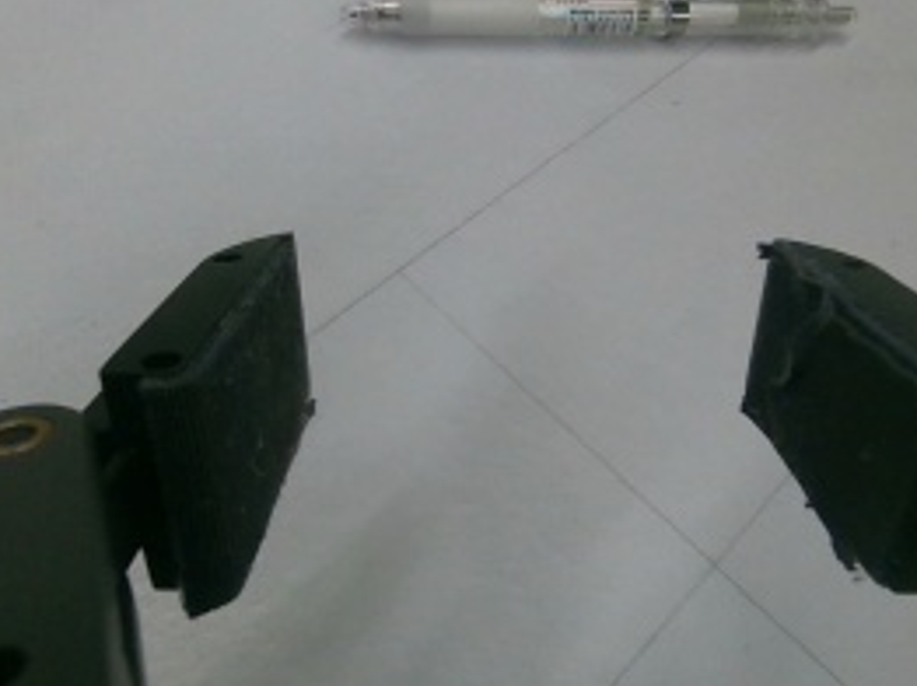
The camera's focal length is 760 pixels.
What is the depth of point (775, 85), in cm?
21.5
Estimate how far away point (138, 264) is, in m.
0.170
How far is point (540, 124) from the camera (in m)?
0.200
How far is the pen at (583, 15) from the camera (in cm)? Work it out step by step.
Actual size ≈ 14.7 cm
Edges: (348, 15), (852, 15)
Size in pixels = 852 - 348 = 504 px
Distance = focal length × actual size / size in pixels = 760 × 14.7 / 504 = 22.2 cm
